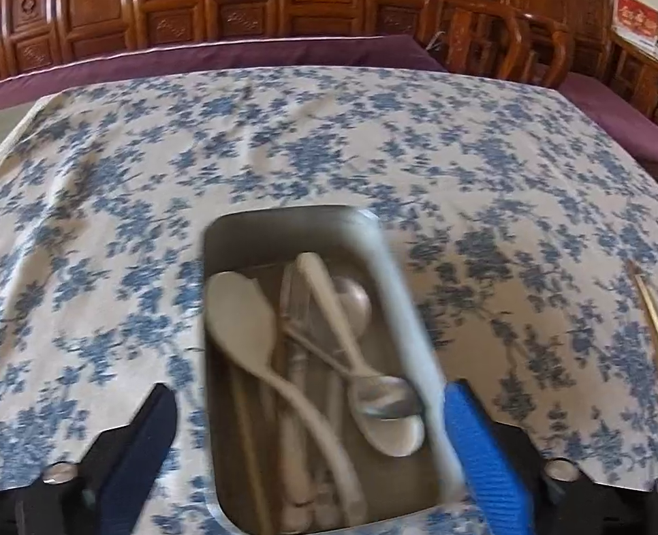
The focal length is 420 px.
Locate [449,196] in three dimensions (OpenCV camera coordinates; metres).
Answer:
(0.123, -0.072, 0.412)

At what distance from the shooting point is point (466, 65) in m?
0.959

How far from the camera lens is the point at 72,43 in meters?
1.007

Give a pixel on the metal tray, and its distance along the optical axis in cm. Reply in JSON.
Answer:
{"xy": [397, 291], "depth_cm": 26.1}

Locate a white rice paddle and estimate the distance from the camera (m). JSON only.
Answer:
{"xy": [240, 318], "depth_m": 0.253}

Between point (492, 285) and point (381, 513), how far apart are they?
20.6cm

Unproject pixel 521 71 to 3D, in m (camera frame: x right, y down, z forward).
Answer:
(0.422, -0.426, 0.774)

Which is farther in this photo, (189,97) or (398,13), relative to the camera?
(398,13)

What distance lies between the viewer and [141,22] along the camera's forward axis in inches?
40.52

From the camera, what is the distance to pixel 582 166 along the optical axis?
0.506 m

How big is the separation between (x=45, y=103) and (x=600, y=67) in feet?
5.877

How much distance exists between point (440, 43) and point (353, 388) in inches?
45.04

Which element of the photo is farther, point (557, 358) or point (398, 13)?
point (398, 13)

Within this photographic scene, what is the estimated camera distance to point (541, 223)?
0.400 m

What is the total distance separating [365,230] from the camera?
29.8 cm

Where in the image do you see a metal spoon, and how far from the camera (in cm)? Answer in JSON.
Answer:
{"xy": [381, 394], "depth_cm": 23.5}

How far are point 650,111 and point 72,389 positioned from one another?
5.555 ft

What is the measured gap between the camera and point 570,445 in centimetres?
23.4

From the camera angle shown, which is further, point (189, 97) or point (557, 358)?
point (189, 97)

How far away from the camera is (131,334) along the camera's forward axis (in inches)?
10.64
